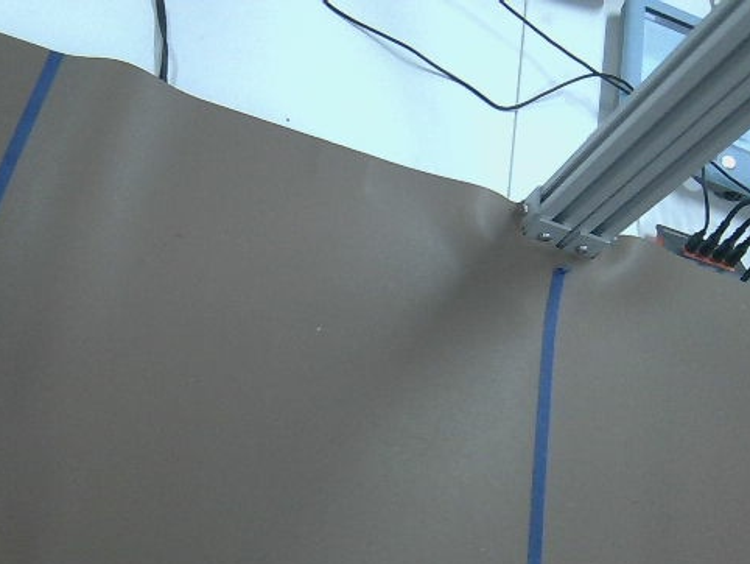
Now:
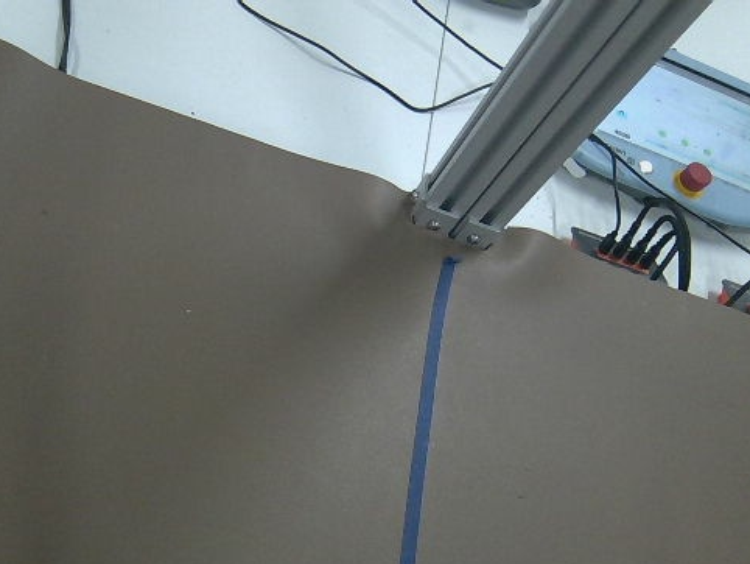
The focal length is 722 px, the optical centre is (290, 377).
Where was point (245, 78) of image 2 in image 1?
[335, 82]
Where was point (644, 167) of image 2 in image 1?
[727, 162]
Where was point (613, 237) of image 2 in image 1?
[701, 236]
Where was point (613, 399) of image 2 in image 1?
[718, 405]
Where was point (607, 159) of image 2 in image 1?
hidden
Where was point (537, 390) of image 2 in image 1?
[647, 397]
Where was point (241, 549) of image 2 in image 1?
[383, 558]
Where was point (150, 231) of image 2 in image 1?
[277, 250]
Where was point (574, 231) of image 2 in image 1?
[659, 228]
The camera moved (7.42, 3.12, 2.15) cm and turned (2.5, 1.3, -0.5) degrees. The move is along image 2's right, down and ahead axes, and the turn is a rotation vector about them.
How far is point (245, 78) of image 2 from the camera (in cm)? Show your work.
Match in image 1: (335, 82)
Lens distortion: small
Corrected for the turn = (335, 82) rotated by (-2.5, -1.3, 0.5) degrees = (320, 119)
Parallax in x = 320 - 245 = 75 px
Pixels from centre = 320 - 290 = 30 px
Depth = (focal length · move right - pixels from centre · move ahead) / parallax = (722 · 7.42 - 30 · 2.15) / 75 = (5357.24 - 64.5) / 75 = 5292.74 / 75 = 70.6 cm
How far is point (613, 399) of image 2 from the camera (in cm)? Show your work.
Match in image 1: (718, 405)
Lens distortion: small
Corrected for the turn = (718, 405) rotated by (-2.5, -1.3, 0.5) degrees = (697, 440)
Parallax in x = 697 - 613 = 84 px
Pixels from centre = 697 - 290 = 407 px
Depth = (focal length · move right - pixels from centre · move ahead) / parallax = (722 · 7.42 - 407 · 2.15) / 84 = (5357.24 - 875.05) / 84 = 4482.19 / 84 = 53.4 cm
